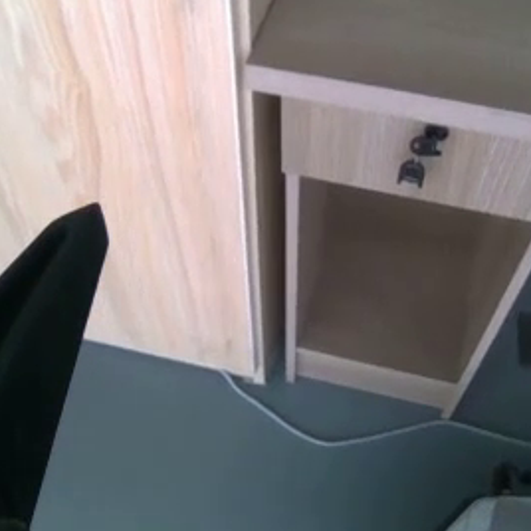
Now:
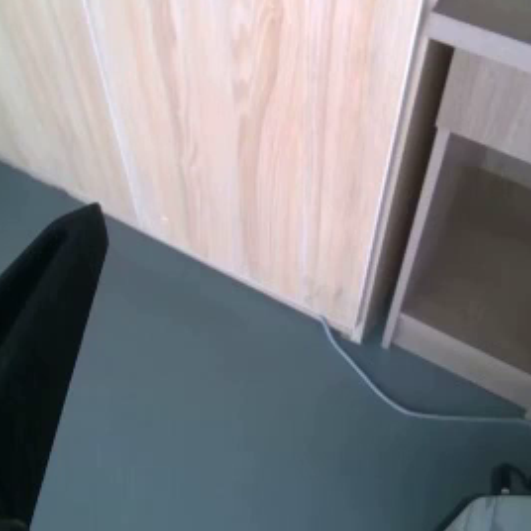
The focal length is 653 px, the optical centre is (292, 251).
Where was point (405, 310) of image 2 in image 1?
[301, 344]
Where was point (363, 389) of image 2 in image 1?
[277, 431]
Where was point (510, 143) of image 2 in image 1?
[361, 178]
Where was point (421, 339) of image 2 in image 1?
[324, 368]
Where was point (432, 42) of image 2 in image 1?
[256, 94]
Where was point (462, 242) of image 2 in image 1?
[344, 257]
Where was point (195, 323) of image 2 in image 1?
[86, 406]
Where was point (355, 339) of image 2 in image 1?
[258, 381]
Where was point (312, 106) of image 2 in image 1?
[147, 174]
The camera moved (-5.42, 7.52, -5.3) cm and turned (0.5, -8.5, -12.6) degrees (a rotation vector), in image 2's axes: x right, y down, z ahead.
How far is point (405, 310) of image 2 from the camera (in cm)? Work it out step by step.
In image 1: (301, 344)
Lens distortion: small
Without the rotation = (301, 344) rotated by (-0.5, 8.5, 12.6) degrees = (377, 361)
Disparity in y = 361 - 310 = 51 px
Pixels from centre = 361 - 251 = 110 px
Depth = (focal length * move down - pixels from centre * move ahead) / disparity = (653 * 7.52 - 110 * (-5.3)) / 51 = (4910.56 - (-583)) / 51 = 5493.56 / 51 = 107.7 cm
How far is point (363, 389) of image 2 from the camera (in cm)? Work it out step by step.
In image 1: (277, 431)
Lens distortion: small
Without the rotation = (277, 431) rotated by (-0.5, 8.5, 12.6) degrees = (334, 441)
Disparity in y = 441 - 389 = 52 px
Pixels from centre = 441 - 251 = 190 px
Depth = (focal length * move down - pixels from centre * move ahead) / disparity = (653 * 7.52 - 190 * (-5.3)) / 52 = (4910.56 - (-1007)) / 52 = 5917.56 / 52 = 113.8 cm
